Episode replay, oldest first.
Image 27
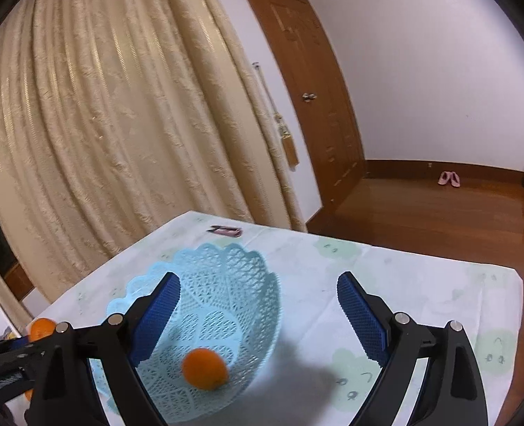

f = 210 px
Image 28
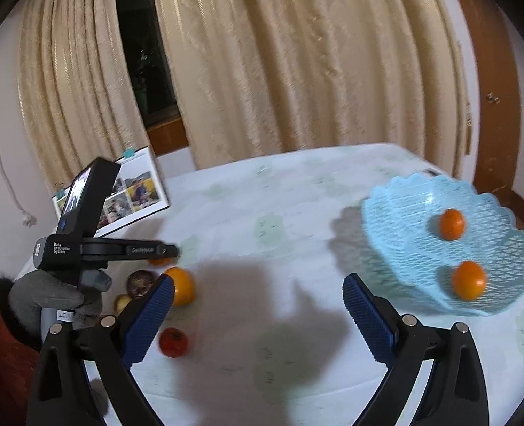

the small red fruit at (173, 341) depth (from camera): 147 millimeters.
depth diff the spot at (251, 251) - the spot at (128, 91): -287 millimeters.
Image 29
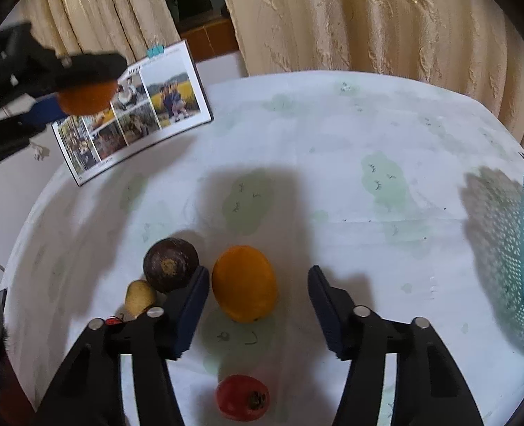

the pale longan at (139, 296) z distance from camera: 122 millimeters.
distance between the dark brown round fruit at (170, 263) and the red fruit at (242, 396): 93 millimeters.
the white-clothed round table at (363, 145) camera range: 199 millimeters.
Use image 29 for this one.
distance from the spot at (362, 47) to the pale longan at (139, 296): 650 millimeters.
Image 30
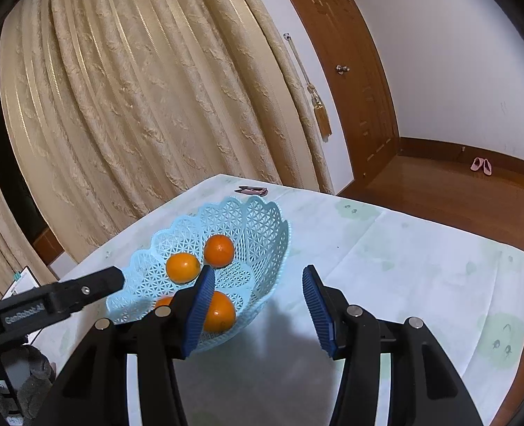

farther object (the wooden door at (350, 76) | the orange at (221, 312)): The wooden door.
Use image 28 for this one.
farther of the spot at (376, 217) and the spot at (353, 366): The spot at (376, 217).
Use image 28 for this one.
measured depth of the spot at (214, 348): 159 millimeters.
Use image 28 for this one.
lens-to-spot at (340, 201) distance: 319 millimeters.
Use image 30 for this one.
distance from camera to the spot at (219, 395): 116 millimeters.
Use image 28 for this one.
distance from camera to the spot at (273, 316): 180 millimeters.
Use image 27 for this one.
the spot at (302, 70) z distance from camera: 1335 millimeters.
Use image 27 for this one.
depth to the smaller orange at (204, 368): 129 millimeters.
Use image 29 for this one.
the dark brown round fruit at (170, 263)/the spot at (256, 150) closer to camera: The dark brown round fruit at (170, 263).
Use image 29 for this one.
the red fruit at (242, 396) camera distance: 73 millimeters.
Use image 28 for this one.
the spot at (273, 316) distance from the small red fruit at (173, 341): 93 millimeters.
